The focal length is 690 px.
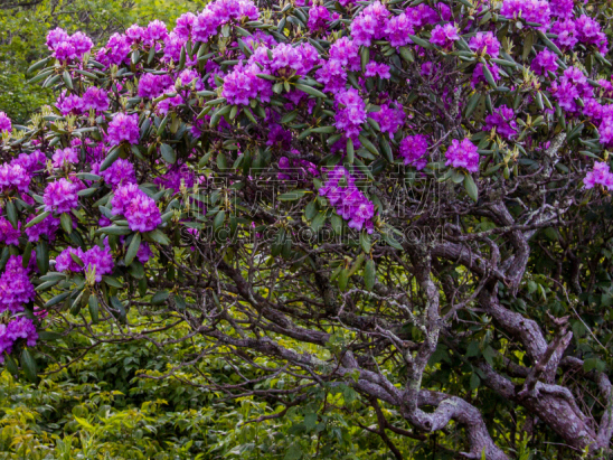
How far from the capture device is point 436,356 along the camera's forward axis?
9.43ft

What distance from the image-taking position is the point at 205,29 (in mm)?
2326

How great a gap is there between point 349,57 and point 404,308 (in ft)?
2.82

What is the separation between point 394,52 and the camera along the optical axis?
2.13m

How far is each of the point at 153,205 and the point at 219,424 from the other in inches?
85.4

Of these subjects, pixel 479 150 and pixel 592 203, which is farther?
pixel 592 203

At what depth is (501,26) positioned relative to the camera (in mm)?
2278

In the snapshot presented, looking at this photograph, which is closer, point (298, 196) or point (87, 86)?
point (298, 196)

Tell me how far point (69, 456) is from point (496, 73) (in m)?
2.13

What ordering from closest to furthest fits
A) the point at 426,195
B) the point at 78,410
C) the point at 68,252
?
the point at 68,252 < the point at 426,195 < the point at 78,410

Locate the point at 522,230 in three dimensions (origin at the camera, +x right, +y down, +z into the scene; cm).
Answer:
(84, 0, 266)

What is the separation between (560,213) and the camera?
8.47 feet

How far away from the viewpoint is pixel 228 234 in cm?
230

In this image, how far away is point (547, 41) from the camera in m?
2.36

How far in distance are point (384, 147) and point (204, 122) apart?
1.90 ft

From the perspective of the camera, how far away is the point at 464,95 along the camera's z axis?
2.46 meters

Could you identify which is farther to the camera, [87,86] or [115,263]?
[87,86]

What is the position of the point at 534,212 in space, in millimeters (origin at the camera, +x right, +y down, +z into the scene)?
(866, -69, 2607)

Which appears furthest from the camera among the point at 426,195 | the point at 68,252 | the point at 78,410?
the point at 78,410

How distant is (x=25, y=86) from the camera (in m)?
5.79

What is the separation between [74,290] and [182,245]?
0.42 metres

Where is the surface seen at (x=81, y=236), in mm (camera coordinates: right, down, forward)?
(-724, 21, 2216)

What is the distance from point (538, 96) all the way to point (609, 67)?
175 cm
